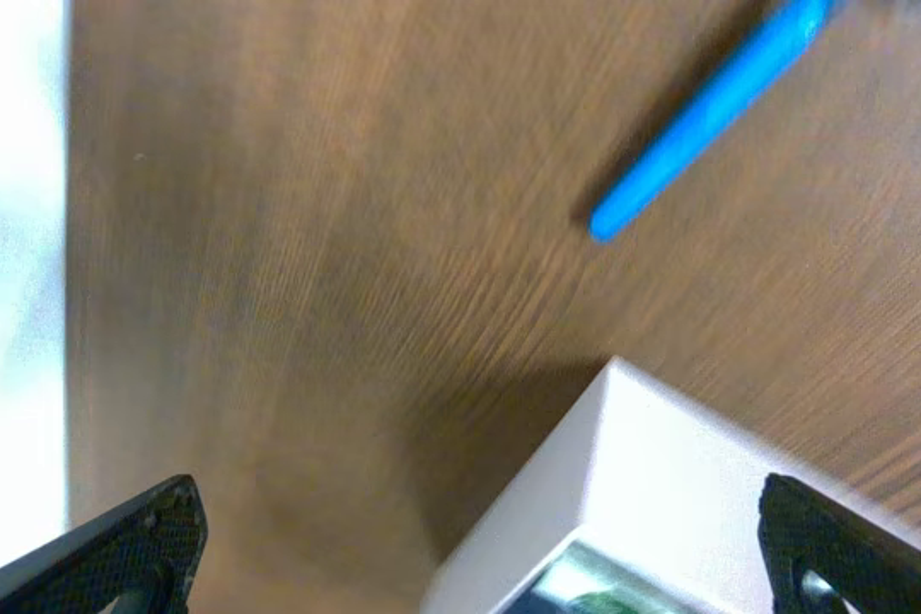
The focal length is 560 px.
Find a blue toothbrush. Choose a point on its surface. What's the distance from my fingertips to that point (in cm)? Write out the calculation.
Where the fingertips would meet: at (468, 508), depth: about 9.5 cm
Blue toothbrush: at (787, 33), depth: about 15.2 cm
Ahead = object depth - fingertip depth = 15.2 - 9.5 = 5.7 cm
Right of the fingertips: about 8.8 cm
Down from the fingertips: about -11.0 cm
Straight-line distance = sqrt(ahead^2 + right^2 + down^2) = sqrt(5.7^2 + 8.8^2 + (-11.0)^2) = 15.2 cm
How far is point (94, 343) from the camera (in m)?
0.347
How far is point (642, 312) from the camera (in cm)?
22.1
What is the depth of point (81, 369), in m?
0.365
